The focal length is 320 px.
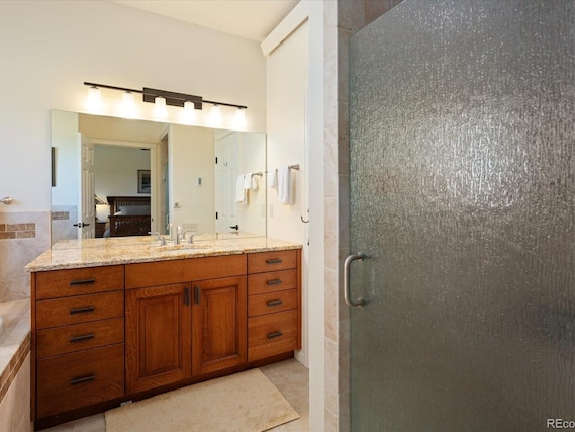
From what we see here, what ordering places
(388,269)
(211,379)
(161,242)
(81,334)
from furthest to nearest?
(161,242)
(211,379)
(81,334)
(388,269)

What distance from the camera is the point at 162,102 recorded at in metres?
2.62

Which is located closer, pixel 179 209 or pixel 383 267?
pixel 383 267

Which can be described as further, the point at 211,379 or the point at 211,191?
the point at 211,191

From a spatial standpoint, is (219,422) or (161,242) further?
(161,242)

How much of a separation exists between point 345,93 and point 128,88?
2.14 m

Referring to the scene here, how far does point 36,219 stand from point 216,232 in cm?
131

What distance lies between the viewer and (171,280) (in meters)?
2.03

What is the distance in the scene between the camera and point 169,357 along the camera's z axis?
6.65 feet

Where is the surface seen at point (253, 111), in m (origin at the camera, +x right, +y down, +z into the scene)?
(-0.33, -0.99, 3.01)

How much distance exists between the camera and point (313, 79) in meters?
1.16

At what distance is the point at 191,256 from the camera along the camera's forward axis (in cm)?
208

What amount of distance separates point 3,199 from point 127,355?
1.34 metres

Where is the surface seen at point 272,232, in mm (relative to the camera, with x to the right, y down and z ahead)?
(-140, 150, 2944)

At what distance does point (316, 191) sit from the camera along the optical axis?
115cm

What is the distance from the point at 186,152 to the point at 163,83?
1.89 ft

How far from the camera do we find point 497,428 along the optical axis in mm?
625

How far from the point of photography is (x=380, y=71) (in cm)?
92

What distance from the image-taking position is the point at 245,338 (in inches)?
89.9

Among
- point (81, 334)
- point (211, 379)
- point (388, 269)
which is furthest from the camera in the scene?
point (211, 379)

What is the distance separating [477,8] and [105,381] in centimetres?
233

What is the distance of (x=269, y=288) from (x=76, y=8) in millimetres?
2494

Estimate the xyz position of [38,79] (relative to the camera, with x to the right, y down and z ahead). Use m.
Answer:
(-1.74, -0.95, 2.22)
